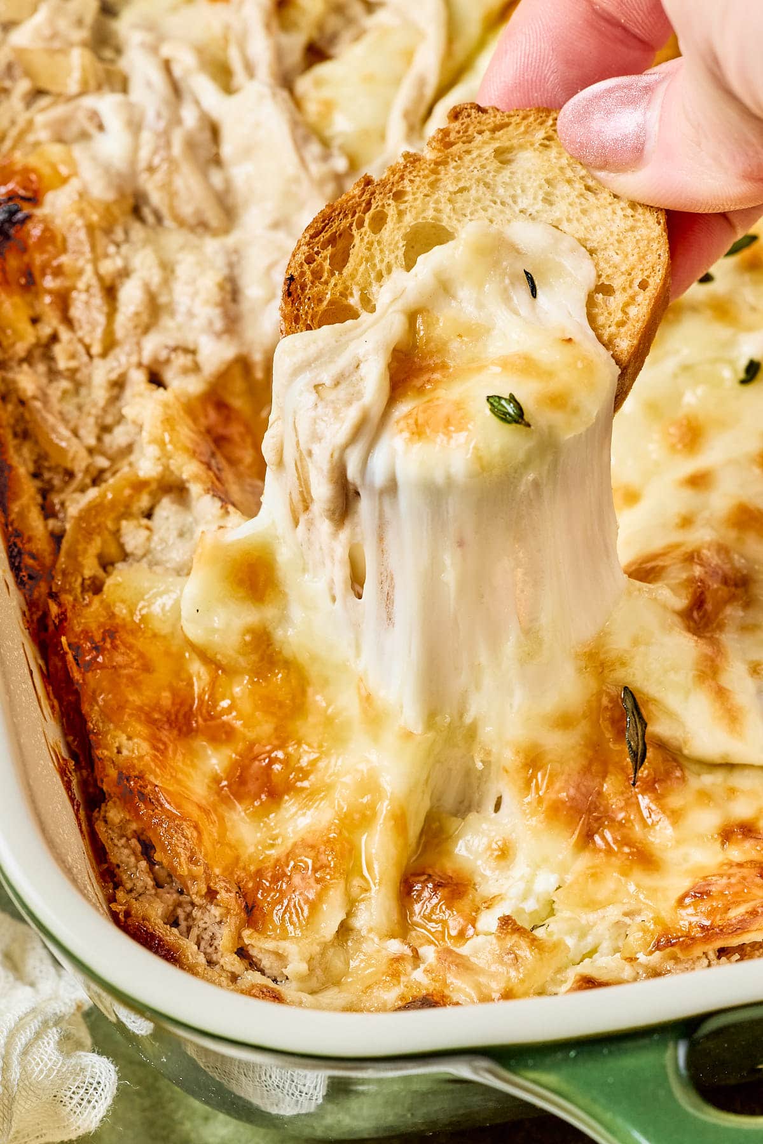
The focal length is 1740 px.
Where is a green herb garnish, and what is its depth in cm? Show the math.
Pixel: (634, 731)
Opposite edges: (629, 687), (635, 785)
Size in the image = √((635 - 629)² + (785 - 687)²) = 98 px
Actual size ≈ 1.5 cm
Depth = focal length · actual size / size in the image = 1740 · 1.5 / 98 = 26.6 cm
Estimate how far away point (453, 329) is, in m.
0.26
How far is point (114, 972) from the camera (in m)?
0.24
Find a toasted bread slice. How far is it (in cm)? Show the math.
Pixel: (498, 196)
Opposite edges: (313, 220), (666, 234)
Size in the image = √((666 - 313)² + (234 - 220)²) = 353 px
Actual size ≈ 5.6 cm
Depth = focal length · actual size / size in the image = 1740 · 5.6 / 353 = 27.6 cm
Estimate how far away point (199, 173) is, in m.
0.35
